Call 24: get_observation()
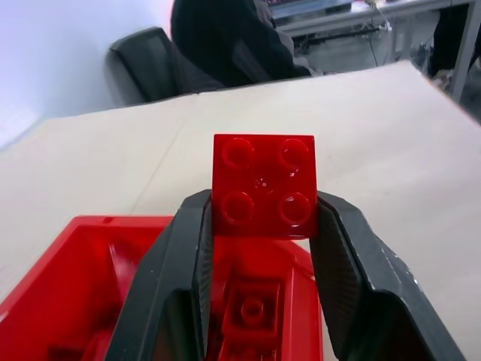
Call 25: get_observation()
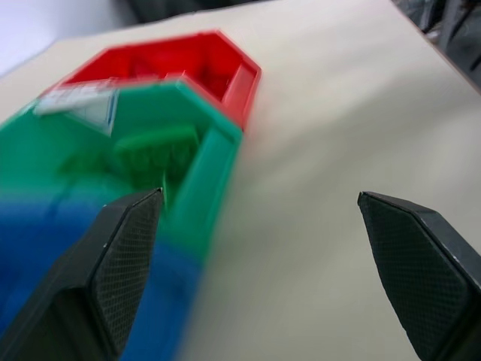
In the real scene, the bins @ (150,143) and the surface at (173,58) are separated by 158 millimeters, point to point.
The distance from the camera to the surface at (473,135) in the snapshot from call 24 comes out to 327 millimeters.
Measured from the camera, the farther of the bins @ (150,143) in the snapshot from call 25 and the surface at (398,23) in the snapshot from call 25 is the surface at (398,23) in the snapshot from call 25.
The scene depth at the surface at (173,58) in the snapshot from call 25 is 341 millimeters.
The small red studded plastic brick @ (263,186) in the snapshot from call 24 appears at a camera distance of 92 millimeters.
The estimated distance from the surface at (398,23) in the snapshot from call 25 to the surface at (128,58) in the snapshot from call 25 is 385 millimeters.
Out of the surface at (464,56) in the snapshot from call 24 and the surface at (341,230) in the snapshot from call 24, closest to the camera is the surface at (341,230) in the snapshot from call 24.
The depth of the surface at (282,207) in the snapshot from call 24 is 90 millimeters.
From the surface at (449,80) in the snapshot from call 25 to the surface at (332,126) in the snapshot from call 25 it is 136 millimeters.
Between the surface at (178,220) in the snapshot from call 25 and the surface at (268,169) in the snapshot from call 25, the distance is 101 millimeters.
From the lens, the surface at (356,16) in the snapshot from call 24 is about 1101 millimeters away.
